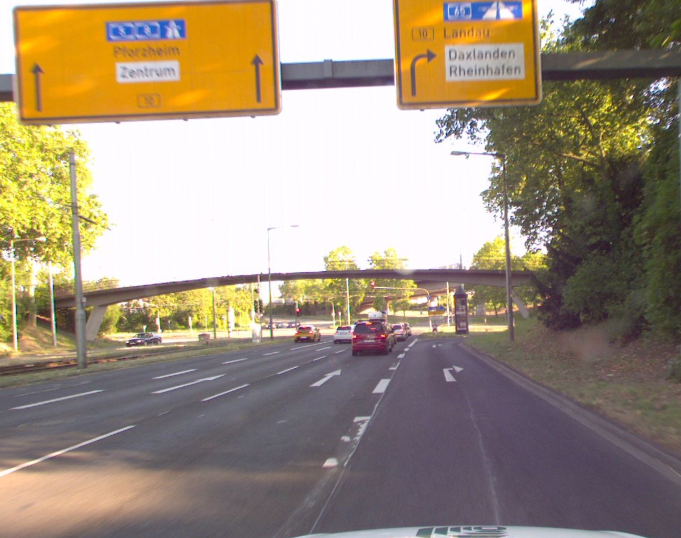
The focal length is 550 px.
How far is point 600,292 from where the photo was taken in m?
17.8

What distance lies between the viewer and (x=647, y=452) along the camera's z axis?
537cm

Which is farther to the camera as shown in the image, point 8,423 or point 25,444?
point 8,423

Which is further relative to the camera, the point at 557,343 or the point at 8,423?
the point at 557,343

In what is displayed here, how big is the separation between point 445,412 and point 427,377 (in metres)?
5.83

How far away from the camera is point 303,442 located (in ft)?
23.9

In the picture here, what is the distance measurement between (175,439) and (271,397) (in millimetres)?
4299

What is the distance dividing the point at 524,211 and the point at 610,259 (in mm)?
12338

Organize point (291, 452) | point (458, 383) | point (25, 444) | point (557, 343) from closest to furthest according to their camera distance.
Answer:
point (291, 452) < point (25, 444) < point (458, 383) < point (557, 343)

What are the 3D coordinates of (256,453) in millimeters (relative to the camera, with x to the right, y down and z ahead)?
(-957, 2224, 6845)

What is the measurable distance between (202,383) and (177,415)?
6025 millimetres

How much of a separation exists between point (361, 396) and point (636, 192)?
622 inches

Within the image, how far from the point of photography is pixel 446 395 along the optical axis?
10839 mm

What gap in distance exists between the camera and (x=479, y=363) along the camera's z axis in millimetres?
18430

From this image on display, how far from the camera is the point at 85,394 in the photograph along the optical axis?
15.5 metres

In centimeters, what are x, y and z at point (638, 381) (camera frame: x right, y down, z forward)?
(575, 213, 958)

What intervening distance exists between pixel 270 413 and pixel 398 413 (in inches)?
90.8

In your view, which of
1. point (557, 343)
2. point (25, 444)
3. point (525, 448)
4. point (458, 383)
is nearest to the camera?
point (525, 448)

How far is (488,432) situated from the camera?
7.04 meters

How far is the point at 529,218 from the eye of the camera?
31.4 meters

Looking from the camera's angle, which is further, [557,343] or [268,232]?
[268,232]

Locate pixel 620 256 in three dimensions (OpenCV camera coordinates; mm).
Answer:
(10439, -509, 18961)

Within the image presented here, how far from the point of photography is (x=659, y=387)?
8374 millimetres
